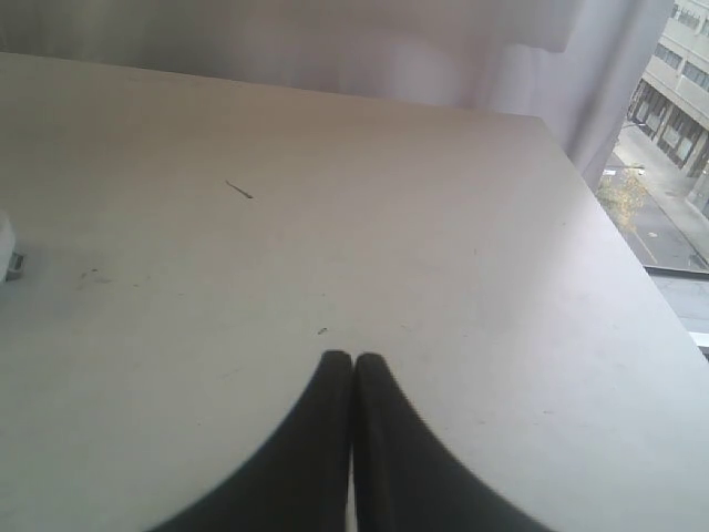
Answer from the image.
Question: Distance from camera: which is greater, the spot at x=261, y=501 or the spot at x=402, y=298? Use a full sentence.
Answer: Between the spot at x=261, y=501 and the spot at x=402, y=298, the one lying at greater depth is the spot at x=402, y=298.

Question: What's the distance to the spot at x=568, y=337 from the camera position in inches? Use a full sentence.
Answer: From where the picture was taken, the spot at x=568, y=337 is about 14.1 in away.

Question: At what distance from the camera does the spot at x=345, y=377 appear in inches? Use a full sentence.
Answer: From the lens, the spot at x=345, y=377 is about 4.0 in away.

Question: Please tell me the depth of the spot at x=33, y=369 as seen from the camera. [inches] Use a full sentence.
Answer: From the lens, the spot at x=33, y=369 is about 11.8 in away.

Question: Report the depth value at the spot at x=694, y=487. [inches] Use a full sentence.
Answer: The distance between the lens and the spot at x=694, y=487 is 10.9 in.

